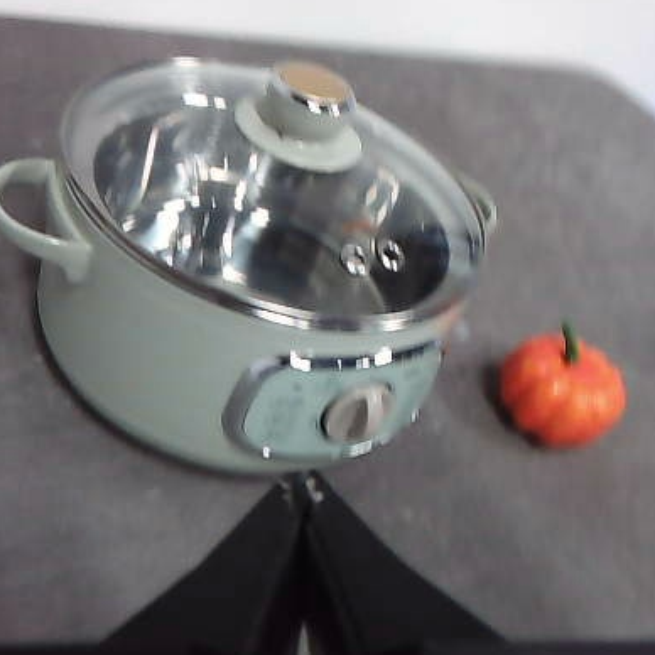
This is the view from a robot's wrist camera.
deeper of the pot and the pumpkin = the pumpkin
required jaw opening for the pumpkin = 0.08 m
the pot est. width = 0.25 m
